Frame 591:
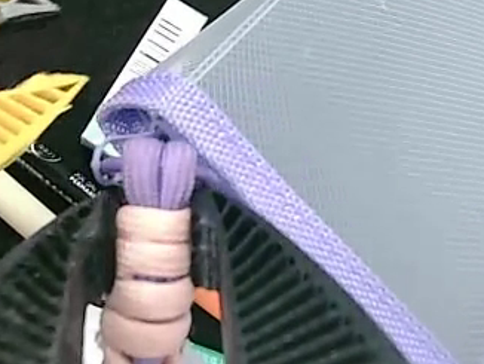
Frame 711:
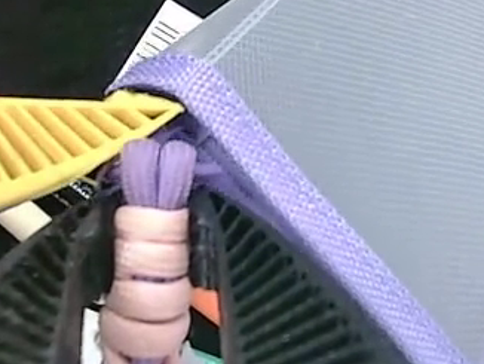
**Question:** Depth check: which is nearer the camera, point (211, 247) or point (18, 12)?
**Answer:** point (211, 247)

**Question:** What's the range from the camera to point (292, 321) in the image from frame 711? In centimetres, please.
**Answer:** 9.7

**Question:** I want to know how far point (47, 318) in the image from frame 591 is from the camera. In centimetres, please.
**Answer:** 9.3

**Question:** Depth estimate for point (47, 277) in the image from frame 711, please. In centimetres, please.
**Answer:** 10.5

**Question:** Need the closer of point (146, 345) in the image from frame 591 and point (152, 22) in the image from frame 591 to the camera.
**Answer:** point (146, 345) in the image from frame 591

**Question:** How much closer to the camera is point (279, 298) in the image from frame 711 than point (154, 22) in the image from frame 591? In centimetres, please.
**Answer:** 14.7

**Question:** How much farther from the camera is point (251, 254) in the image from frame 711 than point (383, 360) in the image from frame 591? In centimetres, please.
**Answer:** 2.1

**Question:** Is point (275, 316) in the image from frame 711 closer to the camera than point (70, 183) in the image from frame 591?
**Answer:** Yes

